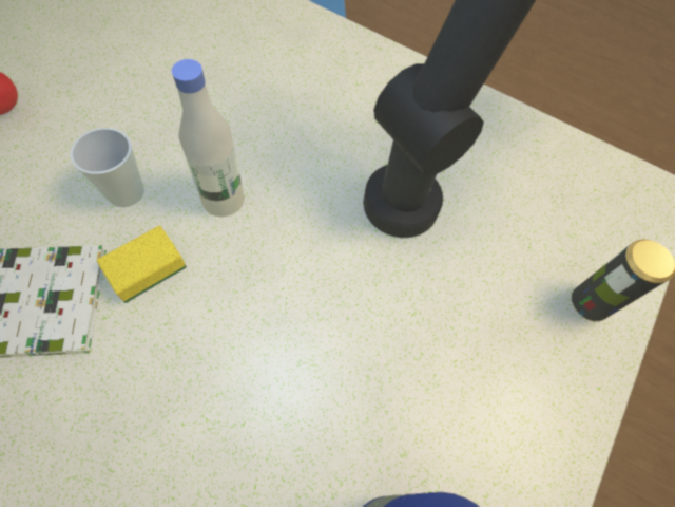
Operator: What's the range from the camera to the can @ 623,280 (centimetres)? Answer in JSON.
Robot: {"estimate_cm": 53.7}
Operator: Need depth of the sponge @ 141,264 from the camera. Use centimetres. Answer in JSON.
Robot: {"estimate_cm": 59.6}
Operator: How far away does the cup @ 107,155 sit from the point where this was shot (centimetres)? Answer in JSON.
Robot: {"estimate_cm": 64.9}
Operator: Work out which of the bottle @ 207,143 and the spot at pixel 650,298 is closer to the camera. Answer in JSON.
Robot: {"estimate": "bottle @ 207,143"}
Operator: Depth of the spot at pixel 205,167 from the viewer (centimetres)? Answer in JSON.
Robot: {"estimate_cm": 57.2}
